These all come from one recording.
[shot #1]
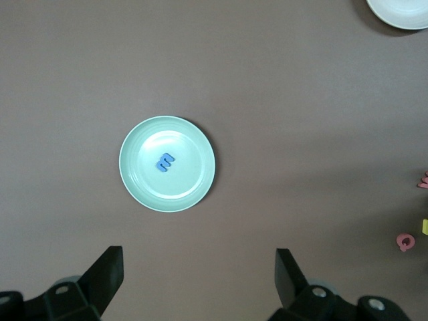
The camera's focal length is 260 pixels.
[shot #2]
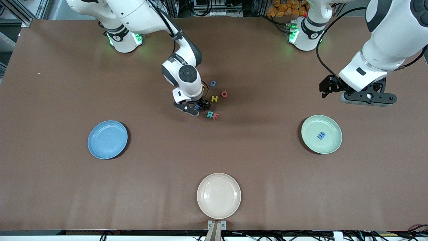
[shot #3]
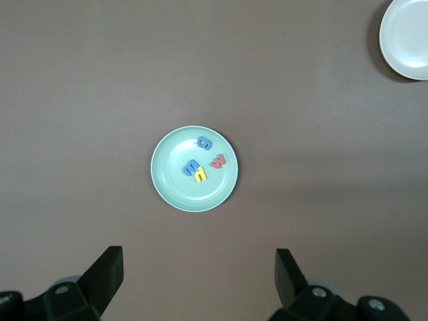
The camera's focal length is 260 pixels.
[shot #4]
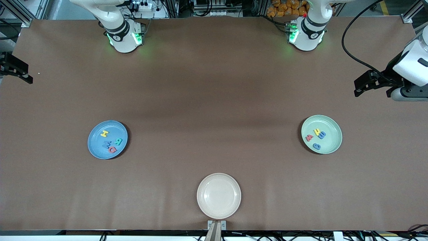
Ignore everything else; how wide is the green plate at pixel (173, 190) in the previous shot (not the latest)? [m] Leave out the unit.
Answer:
0.199
